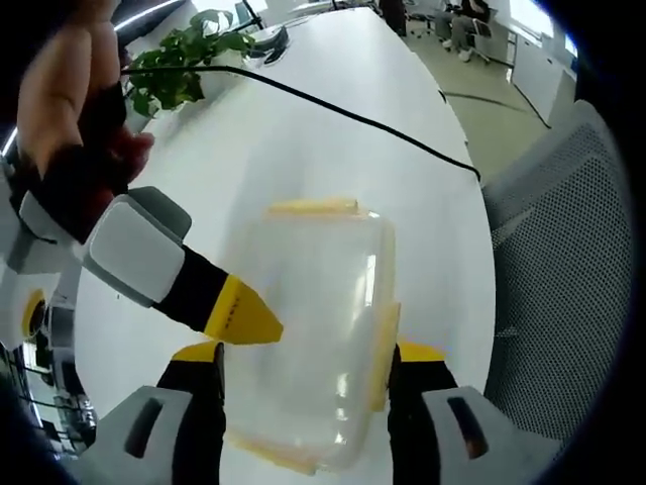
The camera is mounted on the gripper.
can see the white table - 1.
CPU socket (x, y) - No CPU socket in view.
